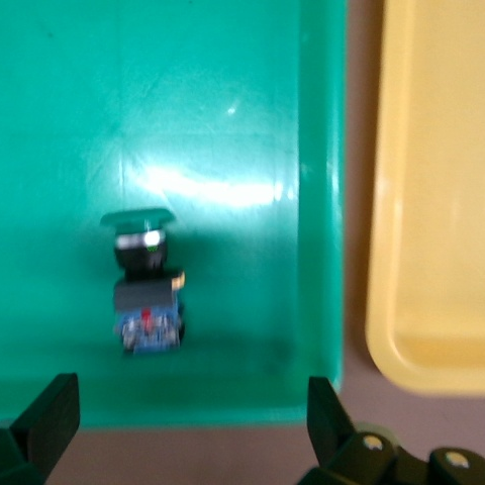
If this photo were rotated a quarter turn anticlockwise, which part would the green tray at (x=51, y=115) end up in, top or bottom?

bottom

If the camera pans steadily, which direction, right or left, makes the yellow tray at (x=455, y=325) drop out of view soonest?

left

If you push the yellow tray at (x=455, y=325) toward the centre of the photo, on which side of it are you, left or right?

right

